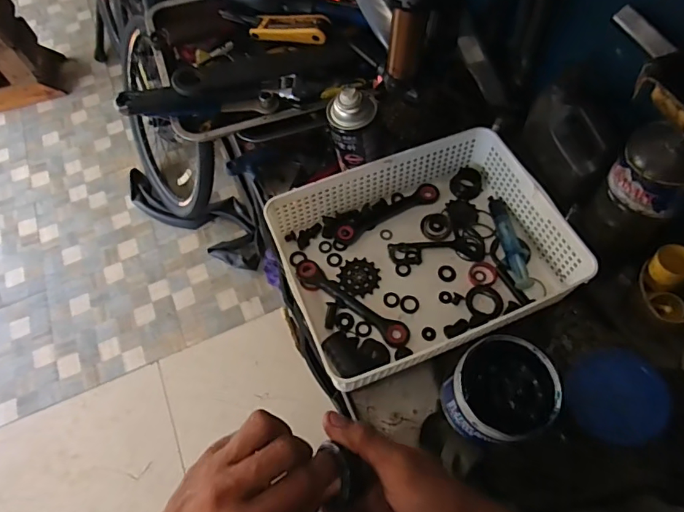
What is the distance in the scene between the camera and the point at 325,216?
653 mm

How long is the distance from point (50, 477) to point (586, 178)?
5.054 feet

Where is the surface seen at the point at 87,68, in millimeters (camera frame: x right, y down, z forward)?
(-1198, -883, 2168)

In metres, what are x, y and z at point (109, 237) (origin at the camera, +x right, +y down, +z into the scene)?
(-0.854, -0.070, 1.718)

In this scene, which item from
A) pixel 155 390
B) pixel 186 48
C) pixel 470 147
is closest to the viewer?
pixel 470 147

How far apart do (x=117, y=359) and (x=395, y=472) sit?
140.2 cm

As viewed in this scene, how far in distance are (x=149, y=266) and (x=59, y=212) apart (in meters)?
0.449

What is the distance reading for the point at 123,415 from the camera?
1.393 meters

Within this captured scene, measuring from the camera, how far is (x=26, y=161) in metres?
1.864

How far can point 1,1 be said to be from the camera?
1.794 metres

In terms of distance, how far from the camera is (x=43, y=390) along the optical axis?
1.468m

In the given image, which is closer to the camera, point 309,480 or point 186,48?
point 309,480

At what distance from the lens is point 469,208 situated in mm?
670

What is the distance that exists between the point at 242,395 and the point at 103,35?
1819 millimetres

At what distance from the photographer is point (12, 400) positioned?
1.454 m

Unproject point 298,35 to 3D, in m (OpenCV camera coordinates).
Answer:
(-0.068, -0.342, 0.725)

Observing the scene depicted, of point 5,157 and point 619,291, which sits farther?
point 5,157

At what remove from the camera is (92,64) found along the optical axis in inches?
85.95

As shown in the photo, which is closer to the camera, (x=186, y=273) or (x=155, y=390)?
(x=155, y=390)

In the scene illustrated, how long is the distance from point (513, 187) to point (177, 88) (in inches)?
18.92

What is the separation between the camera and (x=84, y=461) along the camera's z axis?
4.432 feet

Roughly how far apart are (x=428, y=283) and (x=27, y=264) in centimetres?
161.9

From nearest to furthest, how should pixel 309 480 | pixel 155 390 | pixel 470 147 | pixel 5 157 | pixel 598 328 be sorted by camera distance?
pixel 309 480, pixel 598 328, pixel 470 147, pixel 155 390, pixel 5 157
